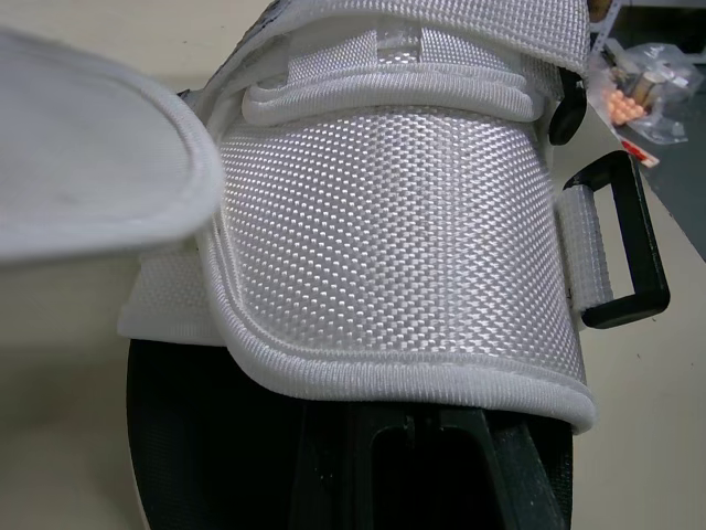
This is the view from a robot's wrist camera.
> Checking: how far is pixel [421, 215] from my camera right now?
7.1 centimetres
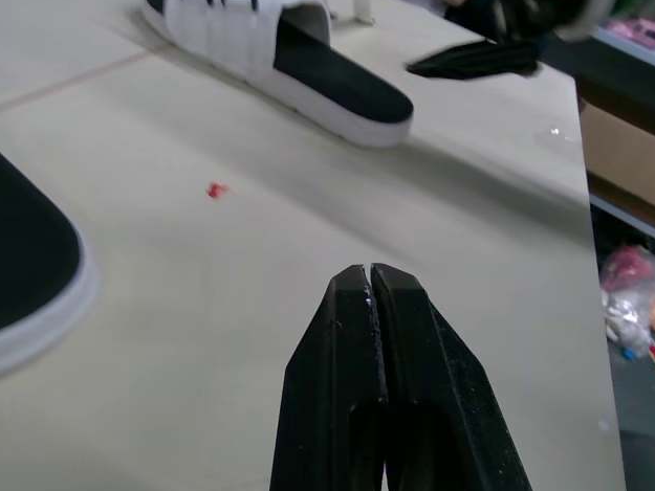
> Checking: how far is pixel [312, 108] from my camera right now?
31.6 centimetres
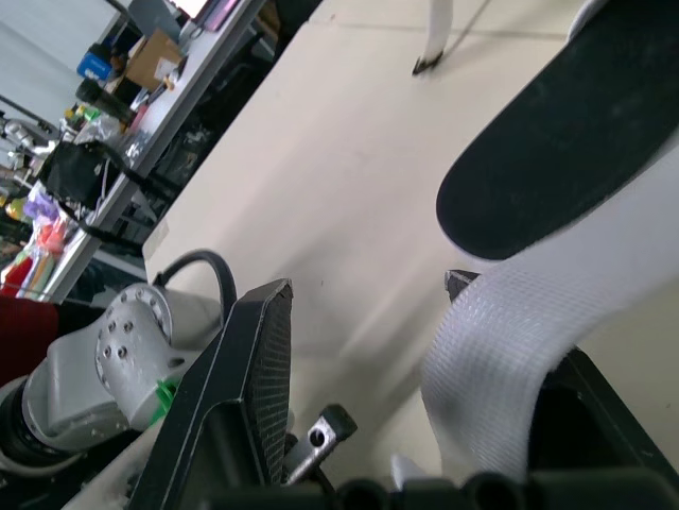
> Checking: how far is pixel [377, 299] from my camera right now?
25.0 centimetres
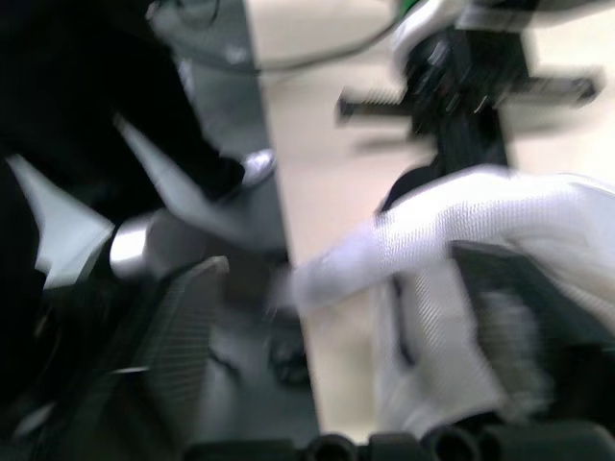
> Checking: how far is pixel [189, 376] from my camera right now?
8.0 centimetres
